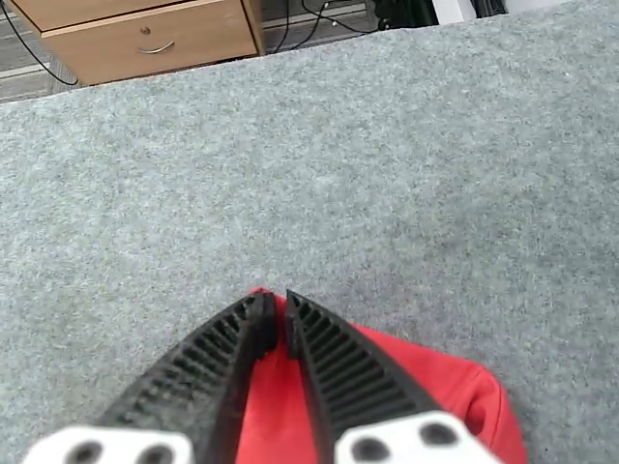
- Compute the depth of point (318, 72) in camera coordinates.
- Close to 11.9 inches.
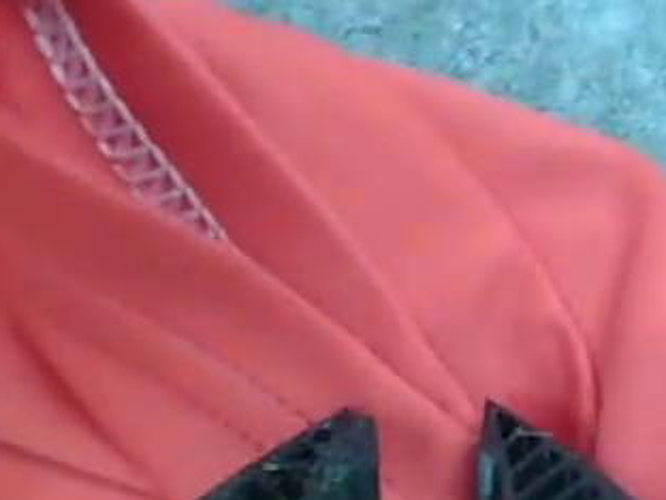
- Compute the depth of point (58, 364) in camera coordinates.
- Close to 5.5 inches.
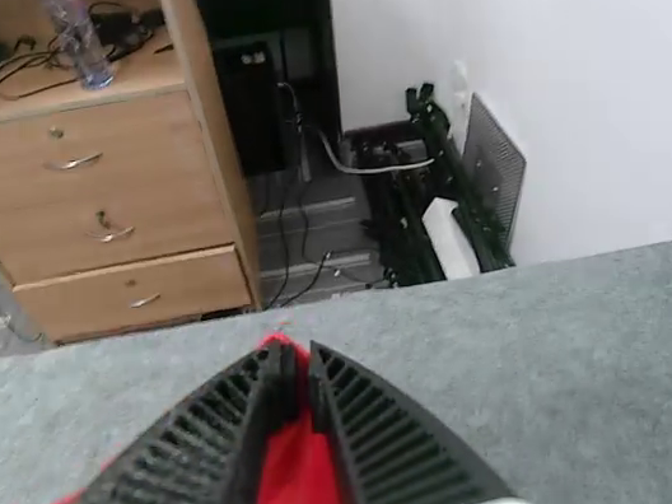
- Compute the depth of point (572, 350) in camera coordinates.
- Close to 15.9 inches.
